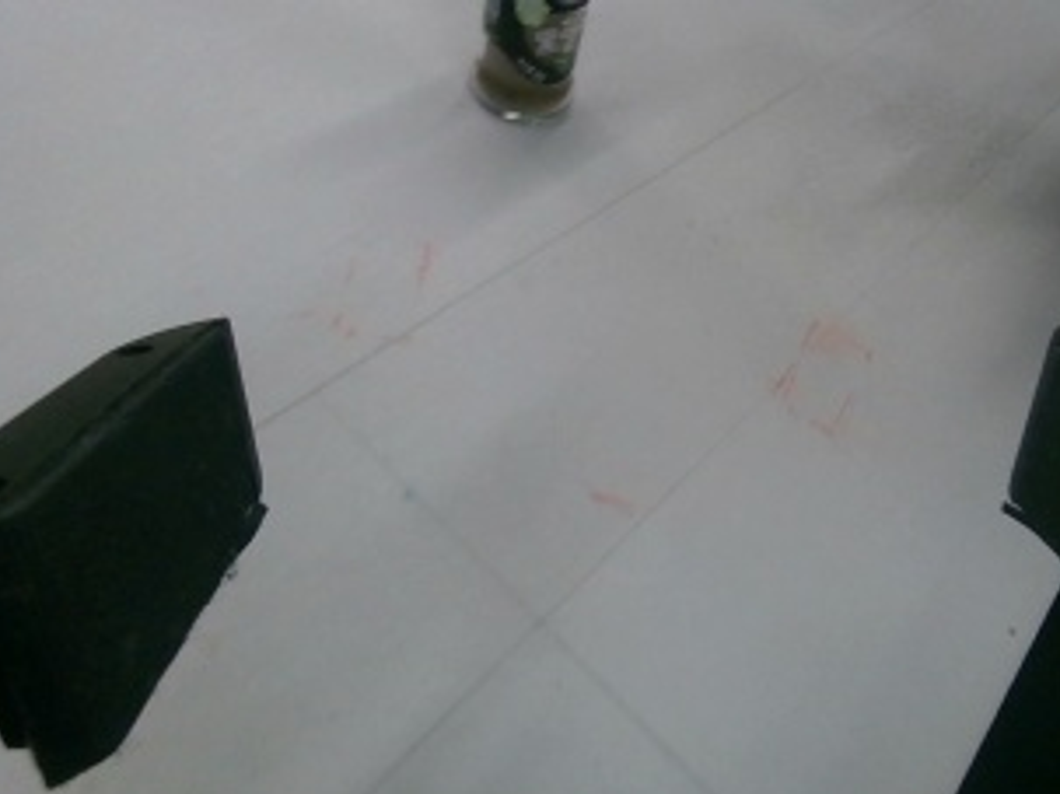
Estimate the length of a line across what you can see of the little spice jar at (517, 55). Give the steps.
Real size ≈ 3.2 cm
Edges: (485, 50), (571, 65)
Size in pixels = √((571 − 485)² + (65 − 50)²) = 87 px
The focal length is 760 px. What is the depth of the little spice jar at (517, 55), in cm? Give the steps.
Distance from the camera = focal length × real size / size in pixels = 760 × 3.2 / 87 = 28.0 cm
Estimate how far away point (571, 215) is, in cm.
27.8
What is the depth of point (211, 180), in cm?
24.9
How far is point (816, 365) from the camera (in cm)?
26.5
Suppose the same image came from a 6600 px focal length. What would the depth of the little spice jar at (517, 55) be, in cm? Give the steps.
Distance from the camera = focal length × real size / size in pixels = 6600 × 3.2 / 87 = 242.8 cm
